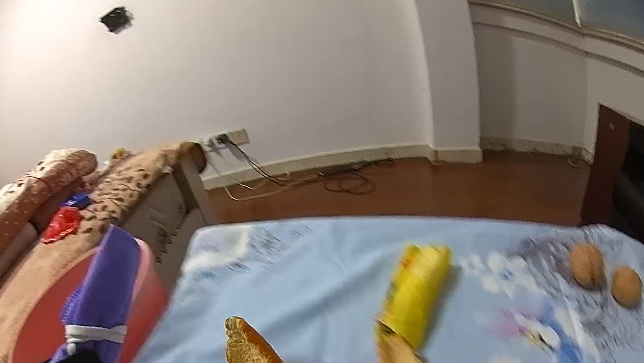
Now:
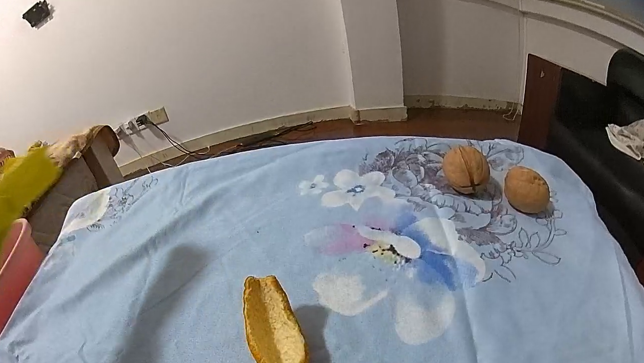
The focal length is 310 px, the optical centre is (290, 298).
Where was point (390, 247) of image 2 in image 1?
[539, 336]
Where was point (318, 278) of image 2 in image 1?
[491, 359]
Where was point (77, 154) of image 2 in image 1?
[167, 169]
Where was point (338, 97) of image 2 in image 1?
[416, 134]
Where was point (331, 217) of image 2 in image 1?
[492, 301]
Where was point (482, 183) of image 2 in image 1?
[597, 278]
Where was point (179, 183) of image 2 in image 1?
[337, 238]
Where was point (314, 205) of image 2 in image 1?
[477, 287]
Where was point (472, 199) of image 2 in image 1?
[588, 291]
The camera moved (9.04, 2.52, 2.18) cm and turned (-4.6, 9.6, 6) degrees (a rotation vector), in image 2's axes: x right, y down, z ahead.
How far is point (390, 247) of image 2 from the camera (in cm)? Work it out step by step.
Match in image 1: (539, 336)
Lens distortion: too large to triangulate
Depth by eye ≈ 17.4 cm
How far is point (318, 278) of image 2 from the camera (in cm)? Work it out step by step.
Match in image 1: (491, 359)
Lens distortion: too large to triangulate
Depth by eye ≈ 17.0 cm
